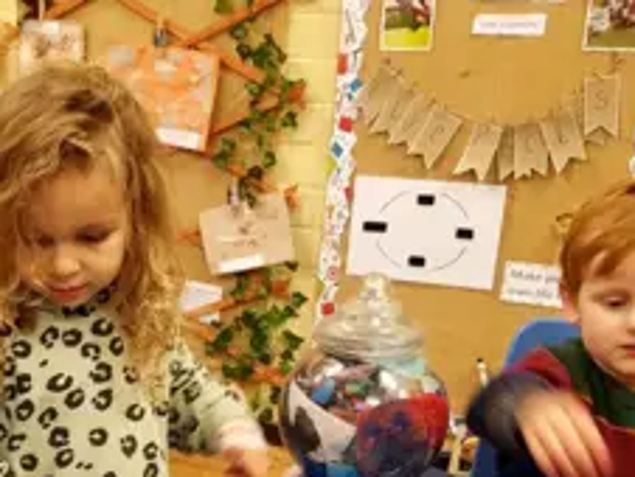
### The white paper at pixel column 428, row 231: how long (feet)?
1 ft

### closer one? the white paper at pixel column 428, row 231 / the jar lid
the jar lid

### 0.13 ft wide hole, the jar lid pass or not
no

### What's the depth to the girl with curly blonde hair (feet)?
5 ft

